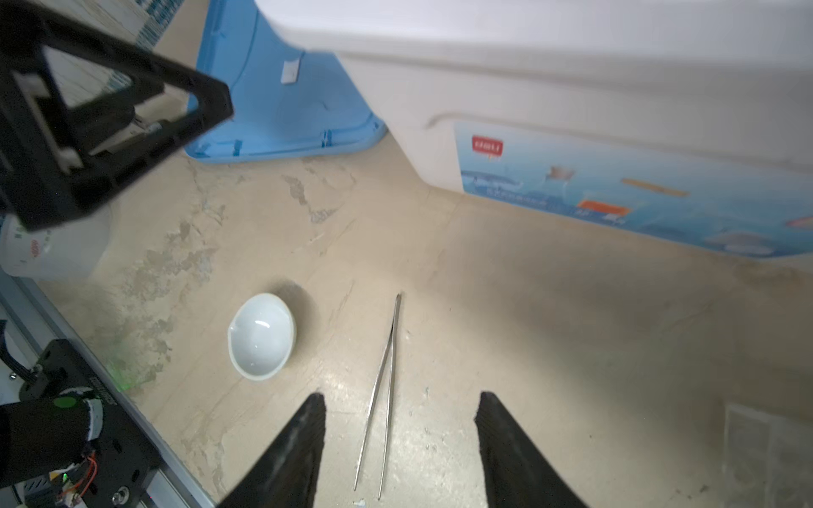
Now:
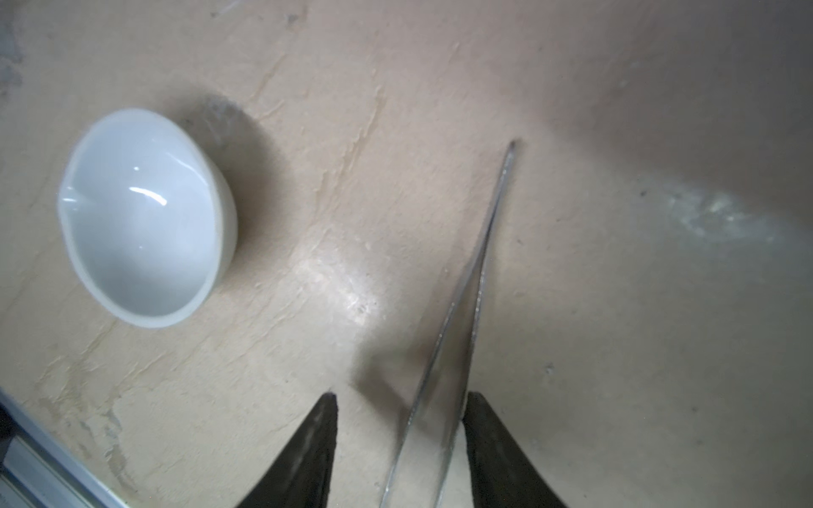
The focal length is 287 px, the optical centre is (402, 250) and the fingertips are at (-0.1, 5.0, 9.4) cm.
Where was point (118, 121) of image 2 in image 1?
[258, 298]
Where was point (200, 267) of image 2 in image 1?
[281, 352]
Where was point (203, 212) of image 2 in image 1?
[285, 328]
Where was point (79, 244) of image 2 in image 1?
[233, 346]
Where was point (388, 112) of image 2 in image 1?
[356, 284]
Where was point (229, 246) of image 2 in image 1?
[293, 343]
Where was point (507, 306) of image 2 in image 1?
[407, 361]
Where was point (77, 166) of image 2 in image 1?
[238, 315]
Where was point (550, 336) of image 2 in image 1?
[426, 373]
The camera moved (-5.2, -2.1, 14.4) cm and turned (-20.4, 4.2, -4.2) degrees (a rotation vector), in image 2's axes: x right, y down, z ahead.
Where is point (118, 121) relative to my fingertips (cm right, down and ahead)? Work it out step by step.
Match in image 1: (258, 298)
Lens distortion: small
With the camera's turn undone = (258, 298) rotated by (20.4, -4.2, 4.2) degrees = (229, 182)
Parallax in x = 229 - 118 = 111 px
Pixels from centre = 229 - 402 = -173 px
Depth = (focal length * move right - pixels from centre * move ahead) / parallax = (287 * (-5.2) - (-173) * 14.4) / 111 = (-1492.4 - (-2491.2)) / 111 = 998.8 / 111 = 9.0 cm
Right of the camera: about -8.9 cm
Down from the camera: about -3.8 cm
From the fingertips = (right, down, depth) - fingertips = (-8.9, -3.8, 9.0) - (-0.1, 5.0, 9.4) = (-8.8, -8.8, -0.4) cm
Would the fingertips close on that exact spot? no
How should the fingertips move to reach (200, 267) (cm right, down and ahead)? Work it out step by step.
Match in image 1: (281, 352)
Lens distortion: small
With the camera's turn undone = (281, 352) rotated by (20.4, -4.2, 4.2) degrees = (259, 238)
Parallax in x = 259 - 200 = 59 px
Pixels from centre = 259 - 402 = -143 px
Depth = (focal length * move right - pixels from centre * move ahead) / parallax = (287 * (-5.2) - (-143) * 14.4) / 59 = (-1492.4 - (-2059.2)) / 59 = 566.8 / 59 = 9.6 cm
Right of the camera = (x - centre x) * depth / focal length = (200 - 402) * 9.6 / 287 = -6.8 cm
Down from the camera = (y - centre y) * depth / focal length = (267 - 250) * 9.6 / 287 = 0.6 cm
From the fingertips = (right, down, depth) - fingertips = (-6.8, 0.6, 9.6) - (-0.1, 5.0, 9.4) = (-6.7, -4.4, 0.2) cm
Would the fingertips close on that exact spot? no
